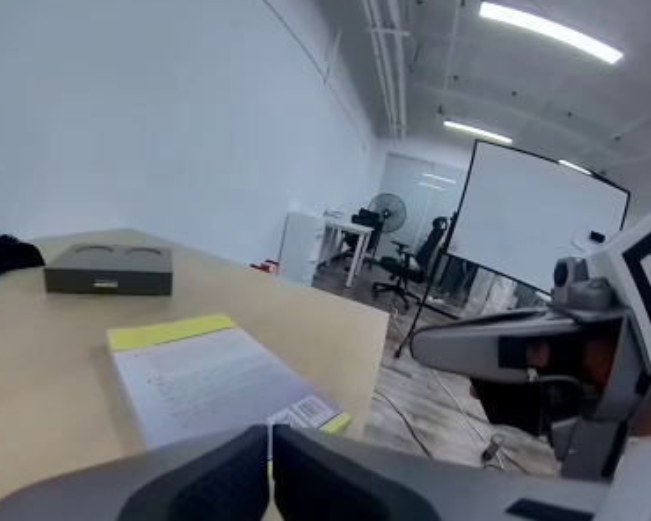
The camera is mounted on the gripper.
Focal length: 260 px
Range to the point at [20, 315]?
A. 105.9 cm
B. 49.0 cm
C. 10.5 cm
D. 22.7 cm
D
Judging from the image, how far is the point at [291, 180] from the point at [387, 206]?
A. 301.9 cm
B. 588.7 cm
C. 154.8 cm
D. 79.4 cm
A
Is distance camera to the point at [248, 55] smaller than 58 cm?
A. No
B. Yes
A
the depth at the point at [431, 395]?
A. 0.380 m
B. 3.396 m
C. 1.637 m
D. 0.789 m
C
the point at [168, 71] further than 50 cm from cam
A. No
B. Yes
B
